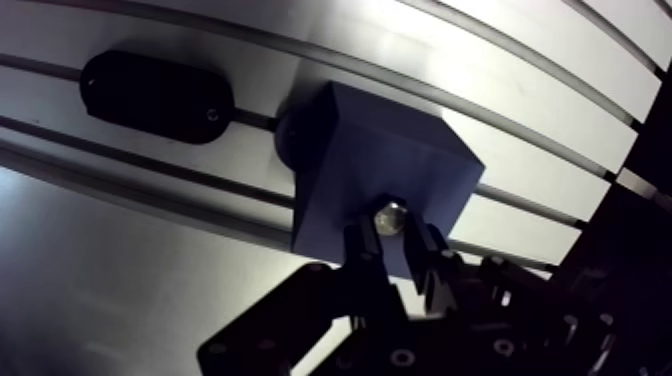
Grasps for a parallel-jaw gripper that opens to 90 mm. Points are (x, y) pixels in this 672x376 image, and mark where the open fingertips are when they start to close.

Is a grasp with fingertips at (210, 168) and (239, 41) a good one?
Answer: No

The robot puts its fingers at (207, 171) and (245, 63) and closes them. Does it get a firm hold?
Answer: No

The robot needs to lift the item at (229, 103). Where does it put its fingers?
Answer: [[146, 139], [166, 41]]

